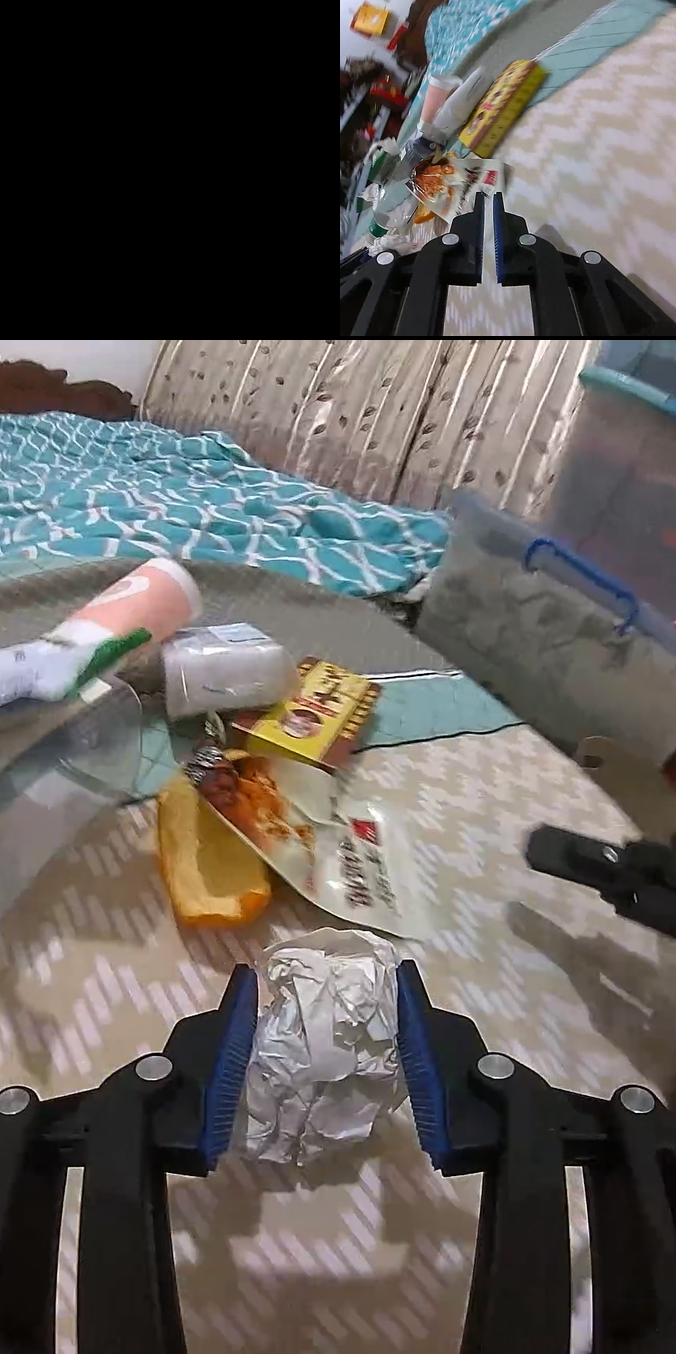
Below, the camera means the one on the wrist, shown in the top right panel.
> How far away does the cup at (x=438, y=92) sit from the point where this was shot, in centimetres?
27 centimetres
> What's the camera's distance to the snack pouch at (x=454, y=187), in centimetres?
20 centimetres
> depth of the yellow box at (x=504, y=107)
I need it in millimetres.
205 millimetres
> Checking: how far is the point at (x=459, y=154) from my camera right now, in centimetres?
27 centimetres
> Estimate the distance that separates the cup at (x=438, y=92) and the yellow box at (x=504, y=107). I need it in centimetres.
12 centimetres
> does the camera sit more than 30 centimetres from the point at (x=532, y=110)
no
